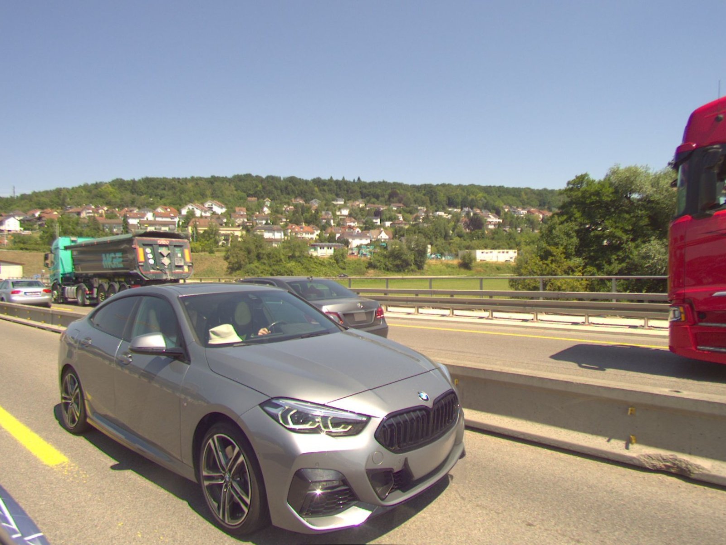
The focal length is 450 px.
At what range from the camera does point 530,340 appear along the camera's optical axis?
9.94m

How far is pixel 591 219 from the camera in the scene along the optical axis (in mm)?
46045

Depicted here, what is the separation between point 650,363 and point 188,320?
700 cm

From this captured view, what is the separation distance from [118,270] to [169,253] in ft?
8.32

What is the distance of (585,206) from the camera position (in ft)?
159

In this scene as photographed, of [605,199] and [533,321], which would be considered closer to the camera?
[533,321]

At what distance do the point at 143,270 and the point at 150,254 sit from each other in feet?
3.35

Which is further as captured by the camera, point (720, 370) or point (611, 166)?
point (611, 166)

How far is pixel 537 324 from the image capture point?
1228 centimetres

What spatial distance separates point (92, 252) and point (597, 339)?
2167cm

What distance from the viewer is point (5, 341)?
10827 millimetres

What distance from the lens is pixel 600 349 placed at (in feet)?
28.4

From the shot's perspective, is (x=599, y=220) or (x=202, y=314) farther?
(x=599, y=220)

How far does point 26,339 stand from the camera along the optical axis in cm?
1124

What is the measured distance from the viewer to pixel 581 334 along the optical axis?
10767 mm

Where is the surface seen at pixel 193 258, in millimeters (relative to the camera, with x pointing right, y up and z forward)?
(-7615, 634, 20253)

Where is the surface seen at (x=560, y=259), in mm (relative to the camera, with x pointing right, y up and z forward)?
(18849, 1227, 43620)

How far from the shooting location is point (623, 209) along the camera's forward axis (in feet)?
158

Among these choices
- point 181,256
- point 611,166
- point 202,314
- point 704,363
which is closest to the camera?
point 202,314

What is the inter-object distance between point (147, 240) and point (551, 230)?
39.7 m

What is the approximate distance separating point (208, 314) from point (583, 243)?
165ft

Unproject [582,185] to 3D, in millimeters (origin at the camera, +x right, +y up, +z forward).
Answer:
(23194, 8984, 48195)

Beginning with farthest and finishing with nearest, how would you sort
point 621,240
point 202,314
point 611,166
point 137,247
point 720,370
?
point 611,166 > point 621,240 > point 137,247 > point 720,370 > point 202,314
